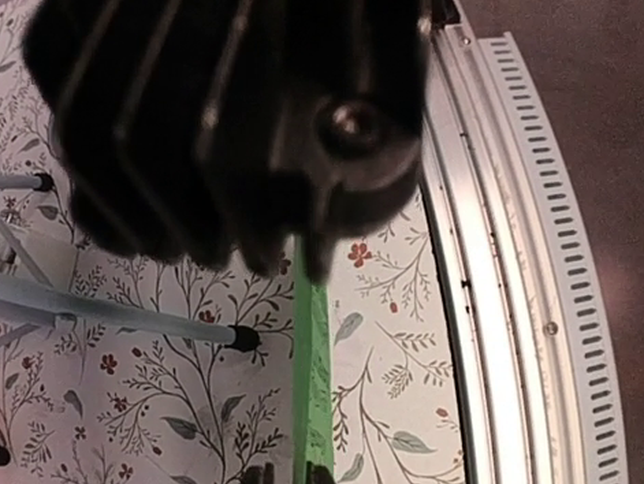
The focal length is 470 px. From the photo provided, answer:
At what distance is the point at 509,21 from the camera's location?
0.421 metres

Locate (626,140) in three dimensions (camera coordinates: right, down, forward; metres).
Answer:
(0.289, -0.096, 0.370)

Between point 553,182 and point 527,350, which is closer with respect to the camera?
point 527,350

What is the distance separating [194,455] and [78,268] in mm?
198

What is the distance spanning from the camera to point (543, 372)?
12.62 inches

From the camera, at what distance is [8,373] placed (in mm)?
359

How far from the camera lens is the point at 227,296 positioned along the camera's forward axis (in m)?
0.364

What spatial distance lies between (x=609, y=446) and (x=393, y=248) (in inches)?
9.46

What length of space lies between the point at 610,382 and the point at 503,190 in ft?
0.589

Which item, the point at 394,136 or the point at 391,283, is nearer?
the point at 394,136

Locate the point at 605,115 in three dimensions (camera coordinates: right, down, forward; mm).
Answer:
(271, -120, 379)

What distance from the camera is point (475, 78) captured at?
40.2cm

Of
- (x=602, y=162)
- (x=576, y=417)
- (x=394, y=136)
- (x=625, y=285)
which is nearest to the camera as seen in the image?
(x=394, y=136)

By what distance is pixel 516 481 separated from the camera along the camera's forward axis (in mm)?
298

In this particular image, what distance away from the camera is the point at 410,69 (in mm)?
35

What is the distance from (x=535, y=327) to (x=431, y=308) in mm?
85

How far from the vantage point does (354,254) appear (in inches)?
14.32

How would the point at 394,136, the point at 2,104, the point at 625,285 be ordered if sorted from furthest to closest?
the point at 2,104 > the point at 625,285 > the point at 394,136

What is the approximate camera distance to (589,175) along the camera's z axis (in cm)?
36.4

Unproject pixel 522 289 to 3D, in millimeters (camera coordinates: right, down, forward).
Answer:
(158, 36, 342)

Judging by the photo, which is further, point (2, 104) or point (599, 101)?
point (2, 104)

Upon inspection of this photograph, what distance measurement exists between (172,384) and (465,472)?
0.775 ft

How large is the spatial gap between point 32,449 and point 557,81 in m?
0.599
